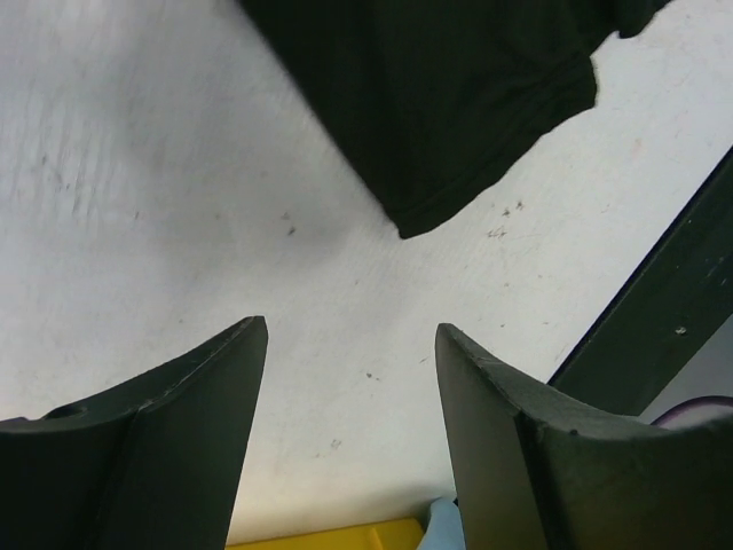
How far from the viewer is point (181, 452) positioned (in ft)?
0.282

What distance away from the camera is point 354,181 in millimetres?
174

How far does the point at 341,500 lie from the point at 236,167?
232mm

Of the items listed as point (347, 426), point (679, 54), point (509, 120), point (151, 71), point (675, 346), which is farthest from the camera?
point (675, 346)

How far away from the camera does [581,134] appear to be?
0.658ft

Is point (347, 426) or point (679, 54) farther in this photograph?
point (347, 426)

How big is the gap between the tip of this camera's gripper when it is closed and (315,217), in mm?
51

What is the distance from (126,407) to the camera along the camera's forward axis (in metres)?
0.077

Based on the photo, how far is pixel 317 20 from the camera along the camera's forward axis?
13.4 cm

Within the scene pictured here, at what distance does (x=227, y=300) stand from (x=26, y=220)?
2.81 inches

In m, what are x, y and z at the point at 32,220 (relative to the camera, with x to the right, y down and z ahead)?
(-0.105, -0.019, 0.141)

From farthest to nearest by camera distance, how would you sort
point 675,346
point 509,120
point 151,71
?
point 675,346 > point 509,120 > point 151,71

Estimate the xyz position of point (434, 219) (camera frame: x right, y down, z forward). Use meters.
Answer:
(0.028, -0.024, 0.178)

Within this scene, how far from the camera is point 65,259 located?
0.151 meters

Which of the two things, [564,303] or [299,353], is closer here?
[299,353]

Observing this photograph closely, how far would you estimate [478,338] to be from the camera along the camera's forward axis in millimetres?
253

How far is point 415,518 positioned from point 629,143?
0.961 ft

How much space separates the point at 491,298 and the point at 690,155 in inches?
5.05

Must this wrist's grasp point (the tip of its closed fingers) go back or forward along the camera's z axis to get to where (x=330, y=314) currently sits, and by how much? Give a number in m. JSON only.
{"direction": "forward", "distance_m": 0.056}

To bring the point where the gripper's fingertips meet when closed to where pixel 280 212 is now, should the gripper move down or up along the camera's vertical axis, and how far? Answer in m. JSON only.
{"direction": "up", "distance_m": 0.043}

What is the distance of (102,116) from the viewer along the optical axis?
133 millimetres

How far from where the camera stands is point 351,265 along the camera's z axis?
19.5 cm

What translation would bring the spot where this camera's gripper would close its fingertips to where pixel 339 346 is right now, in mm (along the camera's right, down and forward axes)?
(-7, 15, 69)

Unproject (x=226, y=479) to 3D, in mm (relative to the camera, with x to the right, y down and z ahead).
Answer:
(-35, 50, 113)

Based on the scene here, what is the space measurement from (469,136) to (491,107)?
0.013 meters

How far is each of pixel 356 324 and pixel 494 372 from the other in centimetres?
12.1

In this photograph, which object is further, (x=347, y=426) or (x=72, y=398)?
(x=347, y=426)
